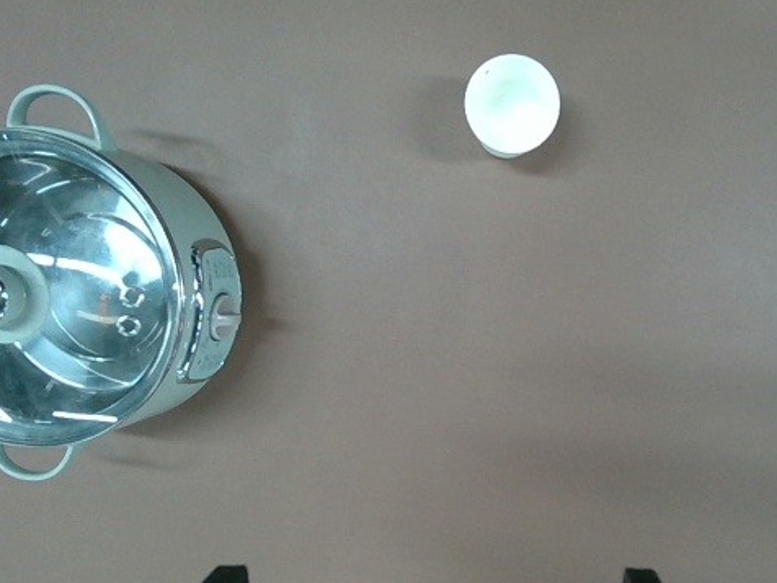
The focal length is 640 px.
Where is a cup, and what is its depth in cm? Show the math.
Position in the image: (511, 102)
Edges: (490, 59), (533, 147)
Span in pixels = √((533 - 490)² + (147 - 59)²) = 98 px
Actual span ≈ 7.8 cm
Distance from the camera = focal length × actual span / span in pixels = 640 × 7.8 / 98 = 50.9 cm
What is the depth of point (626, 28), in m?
0.579
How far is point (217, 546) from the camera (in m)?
0.644
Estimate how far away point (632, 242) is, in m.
0.605
